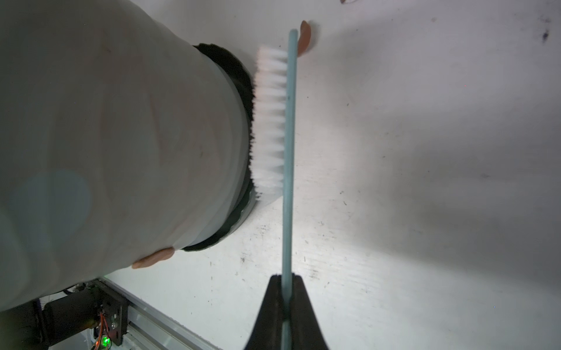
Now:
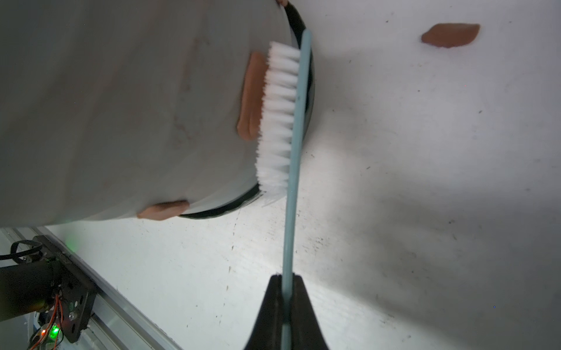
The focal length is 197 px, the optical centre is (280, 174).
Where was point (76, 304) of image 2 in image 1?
[115, 316]
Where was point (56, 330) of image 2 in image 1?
[107, 340]
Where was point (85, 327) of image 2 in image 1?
[125, 332]
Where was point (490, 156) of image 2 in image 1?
[357, 138]
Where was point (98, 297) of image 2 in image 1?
[130, 307]
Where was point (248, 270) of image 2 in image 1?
[222, 261]
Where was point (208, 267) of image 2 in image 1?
[197, 266]
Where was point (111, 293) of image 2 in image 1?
[138, 302]
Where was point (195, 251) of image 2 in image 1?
[186, 256]
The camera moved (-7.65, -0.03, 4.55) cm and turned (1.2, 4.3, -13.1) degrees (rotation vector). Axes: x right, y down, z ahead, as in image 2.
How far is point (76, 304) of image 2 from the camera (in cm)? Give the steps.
Match in image 1: (115, 316)
Lens distortion: small, but non-square pixels can throw off triangulation
Depth ≈ 25.1 cm
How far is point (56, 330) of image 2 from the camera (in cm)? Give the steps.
Match in image 1: (107, 340)
Lens distortion: small, but non-square pixels can throw off triangulation
Depth ≈ 25.1 cm
